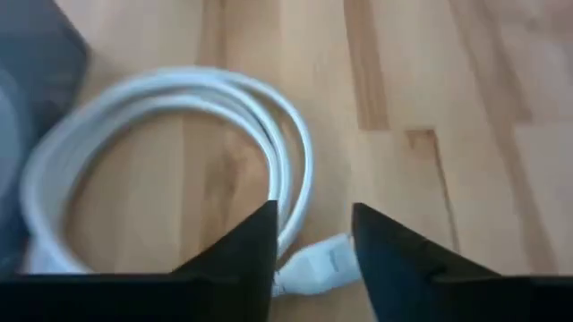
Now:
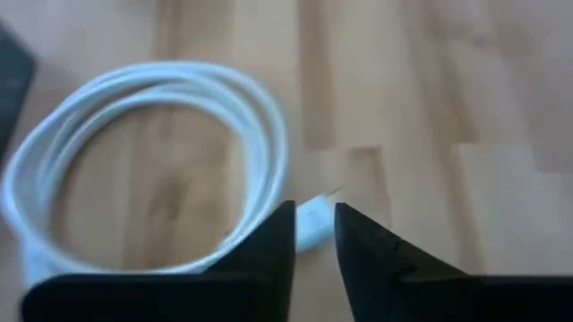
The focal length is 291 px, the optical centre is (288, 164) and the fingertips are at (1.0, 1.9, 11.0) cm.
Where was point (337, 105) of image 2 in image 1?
[389, 89]
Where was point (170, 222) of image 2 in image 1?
[226, 200]
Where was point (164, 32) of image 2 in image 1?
[210, 30]
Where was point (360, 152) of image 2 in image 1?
[414, 133]
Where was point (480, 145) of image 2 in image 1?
[538, 124]
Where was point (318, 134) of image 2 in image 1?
[371, 117]
